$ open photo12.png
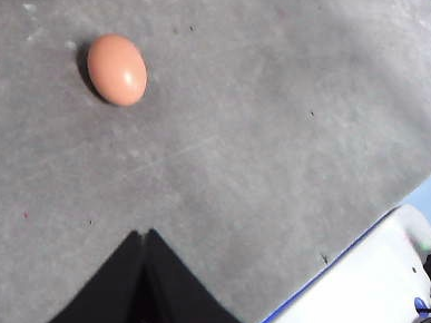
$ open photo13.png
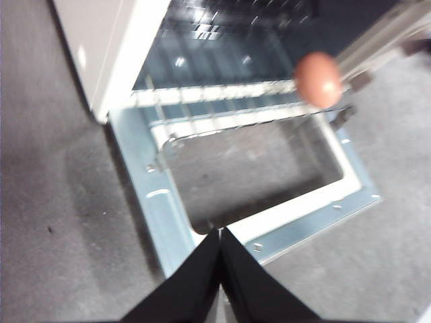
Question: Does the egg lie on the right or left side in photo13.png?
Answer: right

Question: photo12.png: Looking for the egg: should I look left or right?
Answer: left

